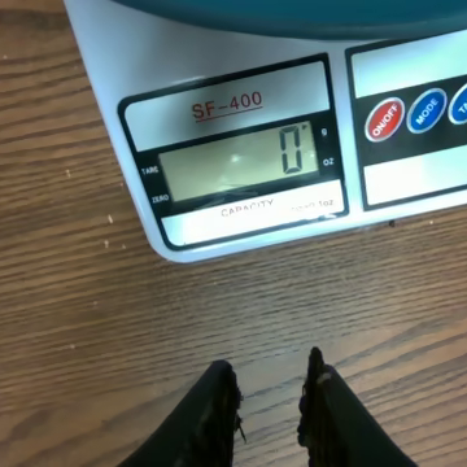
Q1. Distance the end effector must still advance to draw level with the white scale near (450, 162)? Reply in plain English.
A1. About 3 in, forward only.

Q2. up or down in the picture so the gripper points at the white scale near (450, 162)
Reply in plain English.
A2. That's a move up.

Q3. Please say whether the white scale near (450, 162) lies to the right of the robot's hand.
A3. yes

